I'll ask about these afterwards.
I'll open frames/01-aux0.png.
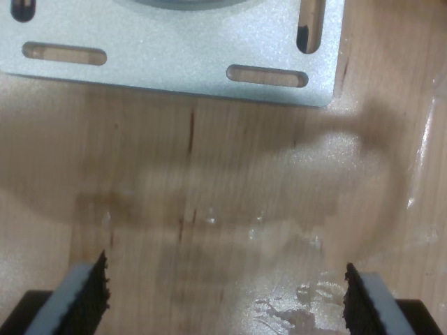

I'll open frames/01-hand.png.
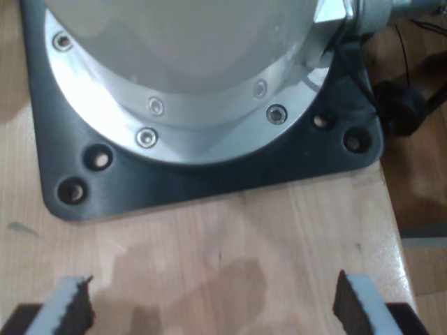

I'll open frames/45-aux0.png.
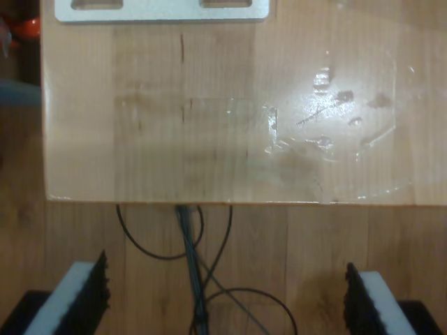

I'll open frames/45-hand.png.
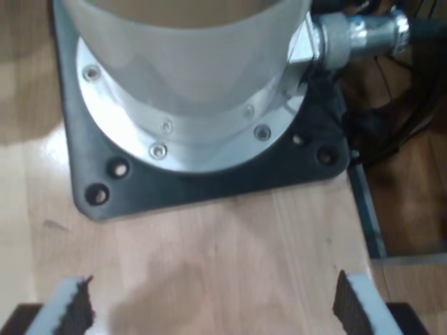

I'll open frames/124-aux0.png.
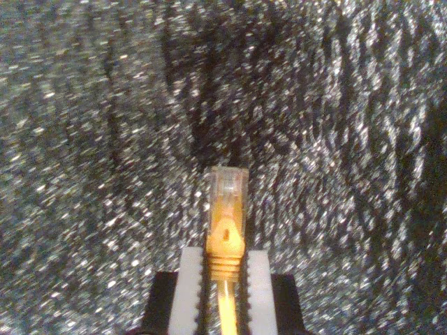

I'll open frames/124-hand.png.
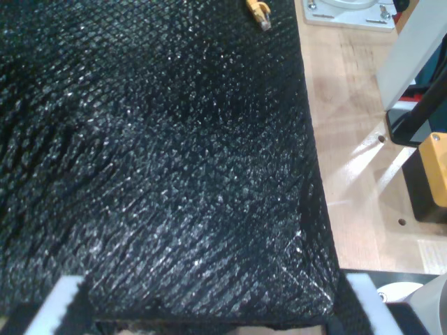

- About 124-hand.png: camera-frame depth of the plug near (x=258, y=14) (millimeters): 436
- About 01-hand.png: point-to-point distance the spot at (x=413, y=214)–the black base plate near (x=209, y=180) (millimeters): 877
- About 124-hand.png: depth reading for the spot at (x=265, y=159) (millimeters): 332
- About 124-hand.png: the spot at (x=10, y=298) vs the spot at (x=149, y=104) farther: spot at (x=149, y=104)
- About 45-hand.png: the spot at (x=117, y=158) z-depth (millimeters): 227
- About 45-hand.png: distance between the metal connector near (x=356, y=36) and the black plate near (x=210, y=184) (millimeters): 99
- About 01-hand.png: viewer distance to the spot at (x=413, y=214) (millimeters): 933
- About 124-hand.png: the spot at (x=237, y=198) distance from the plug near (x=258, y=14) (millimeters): 223
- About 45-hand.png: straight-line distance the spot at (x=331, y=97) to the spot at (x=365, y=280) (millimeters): 144
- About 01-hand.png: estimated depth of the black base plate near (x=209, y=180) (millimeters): 166
